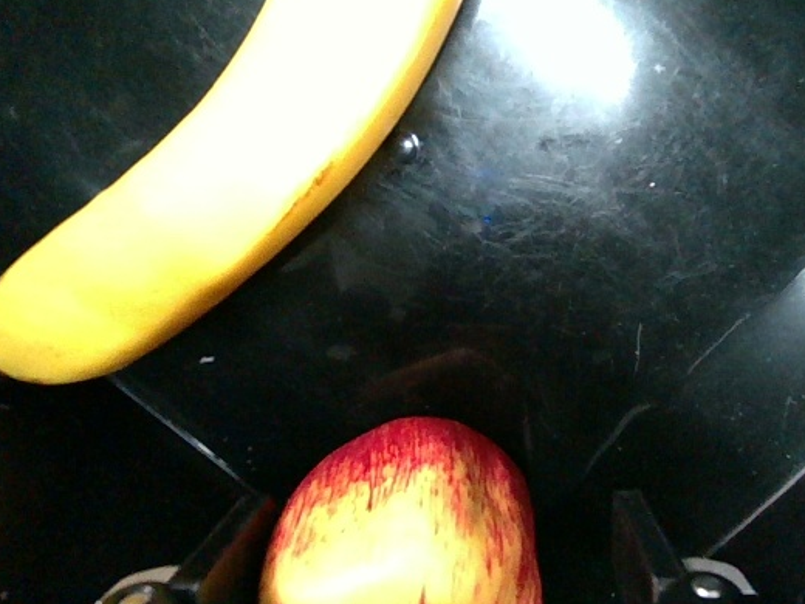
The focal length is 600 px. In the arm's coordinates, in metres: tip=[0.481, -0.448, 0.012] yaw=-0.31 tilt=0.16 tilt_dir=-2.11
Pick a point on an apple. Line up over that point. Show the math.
Apple: at (403, 545)
Spot straight below the gripper: (452, 472)
Error right in the image ≈ -0.004 m
Error up in the image ≈ 0.021 m (measured in the arm's xy plane; from this camera angle, the point appears below the landing spot)
Image right, in the arm's axes = (cos(yaw), sin(yaw)) = (cos(-0.31), sin(-0.31)) = (0.952, -0.305)
Image up, in the arm's axes = (-sin(yaw), cos(yaw)) = (0.305, 0.952)
Move = error right × image right + error up × image up = -0.004 × (0.952, -0.305) + 0.021 × (0.305, 0.952) = (0.003, 0.021) m
Goal = tip + move = (0.481, -0.448) + (0.003, 0.021) = (0.484, -0.427) m
Distance to move = √(0.003² + 0.021²) = 0.021 m
Already lined up (within 0.02 m)? 0.021 ≥ 0.02, so no
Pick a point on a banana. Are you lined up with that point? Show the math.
Banana: at (336, 54)
Spot straight below the gripper: (452, 472)
Error right in the image ≈ -0.016 m
Error up in the image ≈ 0.116 m
Image right, in the arm's axes = (cos(yaw), sin(yaw)) = (cos(-0.31), sin(-0.31)) = (0.952, -0.305)
Image up, in the arm's axes = (-sin(yaw), cos(yaw)) = (0.305, 0.952)
Move = error right × image right + error up × image up = -0.016 × (0.952, -0.305) + 0.116 × (0.305, 0.952) = (0.020, 0.115) m
Goal = tip + move = (0.481, -0.448) + (0.020, 0.115) = (0.501, -0.333) m
Distance to move = √(0.020² + 0.115²) = 0.117 m
Lined up (within 0.02 m)? 0.117 ≥ 0.02, so no
